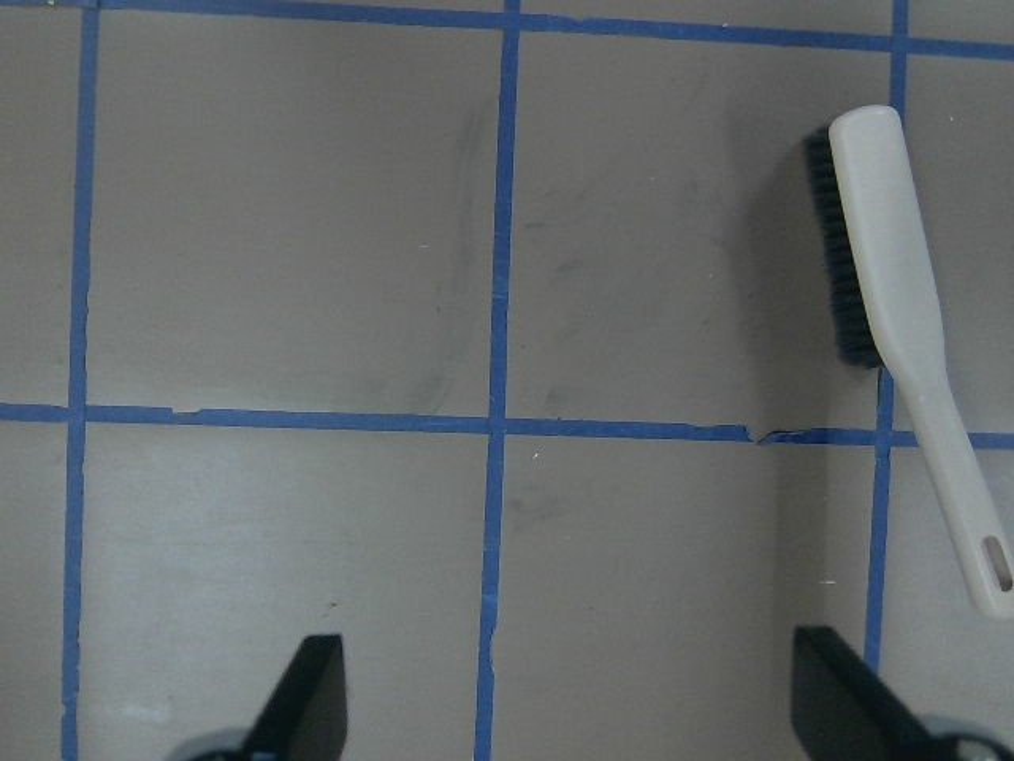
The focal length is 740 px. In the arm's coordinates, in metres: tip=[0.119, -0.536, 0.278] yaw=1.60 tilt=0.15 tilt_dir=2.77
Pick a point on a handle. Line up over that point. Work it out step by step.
Handle: pixel (976, 535)
Going straight down, the gripper lands at: (508, 498)
Gap right in the picture: about 0.231 m
Gap up in the picture: about -0.015 m
Picture right, in the arm's axes = (cos(yaw), sin(yaw)) = (cos(1.60), sin(1.60)) = (-0.029, 1.000)
Picture up, in the arm's axes = (-sin(yaw), cos(yaw)) = (-1.000, -0.029)
Move = gap right * picture right + gap up * picture up = 0.231 * (-0.029, 1.000) + (-0.015) * (-1.000, -0.029) = (0.008, 0.231) m
Goal = tip + move = (0.119, -0.536) + (0.008, 0.231) = (0.127, -0.305) m
Length of the move = sqrt(0.008^2 + 0.231^2) = 0.231 m
Lined up before the move (within 0.02 m)? 0.231 >= 0.02, so no
